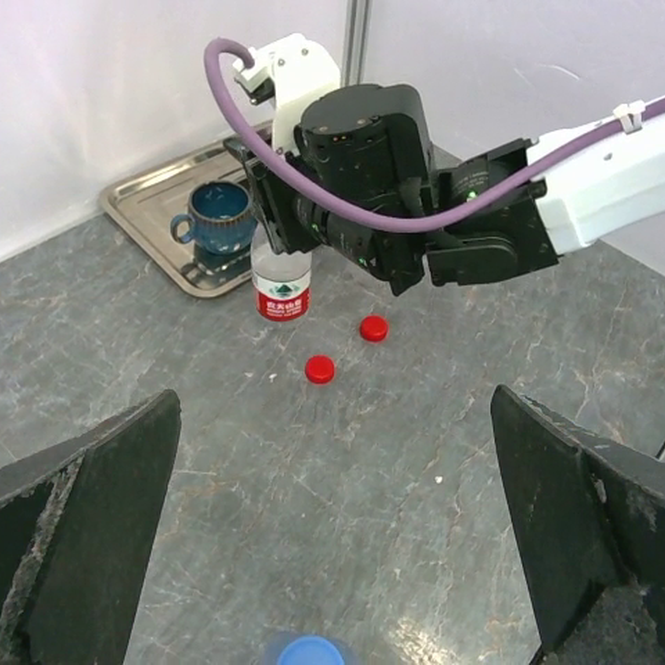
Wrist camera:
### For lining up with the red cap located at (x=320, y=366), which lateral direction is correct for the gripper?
Left.

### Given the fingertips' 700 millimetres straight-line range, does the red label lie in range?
Yes.

